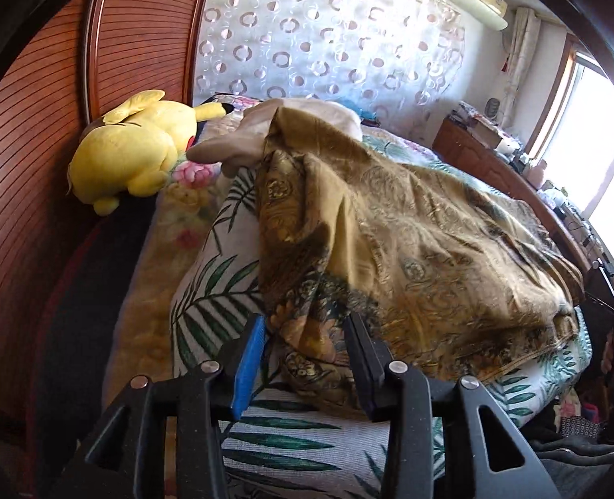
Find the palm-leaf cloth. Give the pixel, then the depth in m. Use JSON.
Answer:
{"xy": [215, 288], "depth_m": 0.143}

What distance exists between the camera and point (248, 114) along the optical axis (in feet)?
1.01

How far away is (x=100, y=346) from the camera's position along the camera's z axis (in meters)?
0.27

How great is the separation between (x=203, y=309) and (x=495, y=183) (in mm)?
1991

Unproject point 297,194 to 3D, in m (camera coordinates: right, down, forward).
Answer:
(-0.006, -0.036, 0.162)

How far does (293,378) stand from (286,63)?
211.1 cm

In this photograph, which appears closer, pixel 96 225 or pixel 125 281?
pixel 125 281

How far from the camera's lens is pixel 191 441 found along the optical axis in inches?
1.75

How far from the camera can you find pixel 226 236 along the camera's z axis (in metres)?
0.17

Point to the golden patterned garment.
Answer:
[410, 240]

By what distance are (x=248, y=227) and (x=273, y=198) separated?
35 millimetres

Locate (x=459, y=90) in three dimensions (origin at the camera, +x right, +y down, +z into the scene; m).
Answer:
(1.439, -1.534, 1.639)

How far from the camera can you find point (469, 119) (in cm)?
161.3

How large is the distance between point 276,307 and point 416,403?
9.0 centimetres

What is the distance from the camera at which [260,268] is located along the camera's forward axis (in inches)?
6.00

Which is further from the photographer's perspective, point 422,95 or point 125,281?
point 422,95

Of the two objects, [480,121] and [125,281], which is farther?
[480,121]

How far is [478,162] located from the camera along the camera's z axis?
153.7 cm

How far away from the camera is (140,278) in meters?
0.36

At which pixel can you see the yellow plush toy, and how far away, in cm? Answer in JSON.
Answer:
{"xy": [131, 144], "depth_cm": 35.2}
